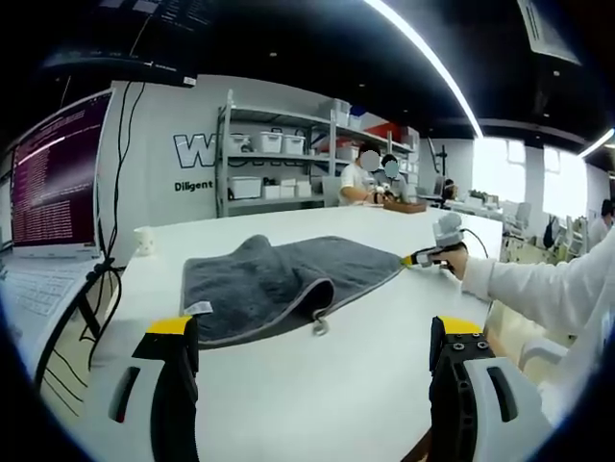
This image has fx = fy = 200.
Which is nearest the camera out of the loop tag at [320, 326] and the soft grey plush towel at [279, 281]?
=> The loop tag.
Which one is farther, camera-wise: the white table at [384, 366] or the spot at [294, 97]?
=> The spot at [294, 97].
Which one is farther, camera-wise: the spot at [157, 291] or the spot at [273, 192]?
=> The spot at [273, 192].
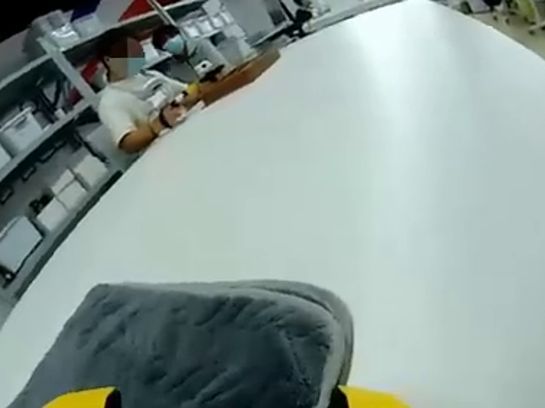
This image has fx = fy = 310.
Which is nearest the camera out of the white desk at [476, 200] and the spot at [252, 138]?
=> The white desk at [476, 200].
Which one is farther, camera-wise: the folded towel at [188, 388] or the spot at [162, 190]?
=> The spot at [162, 190].
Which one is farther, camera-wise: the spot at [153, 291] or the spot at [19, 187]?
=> The spot at [19, 187].
